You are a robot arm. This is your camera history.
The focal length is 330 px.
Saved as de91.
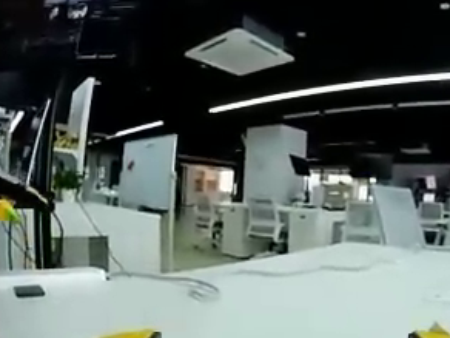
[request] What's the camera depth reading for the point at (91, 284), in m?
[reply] 0.52
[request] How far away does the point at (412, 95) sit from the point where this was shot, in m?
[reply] 4.31
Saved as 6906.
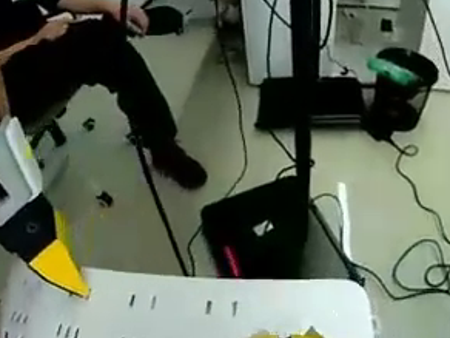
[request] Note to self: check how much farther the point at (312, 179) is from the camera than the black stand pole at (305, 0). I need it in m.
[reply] 0.72
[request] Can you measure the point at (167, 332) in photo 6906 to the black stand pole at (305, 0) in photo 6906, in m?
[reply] 0.47
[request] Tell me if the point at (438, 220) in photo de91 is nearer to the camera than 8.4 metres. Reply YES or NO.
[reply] YES
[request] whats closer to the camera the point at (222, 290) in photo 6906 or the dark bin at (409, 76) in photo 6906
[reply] point at (222, 290) in photo 6906
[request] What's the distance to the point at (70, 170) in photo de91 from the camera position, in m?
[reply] 3.05
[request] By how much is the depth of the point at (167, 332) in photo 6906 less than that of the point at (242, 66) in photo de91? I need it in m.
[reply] 3.75
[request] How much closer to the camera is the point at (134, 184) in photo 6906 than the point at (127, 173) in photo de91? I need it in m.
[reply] 1.79
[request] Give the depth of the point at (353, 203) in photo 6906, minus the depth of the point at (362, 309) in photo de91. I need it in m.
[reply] 0.61
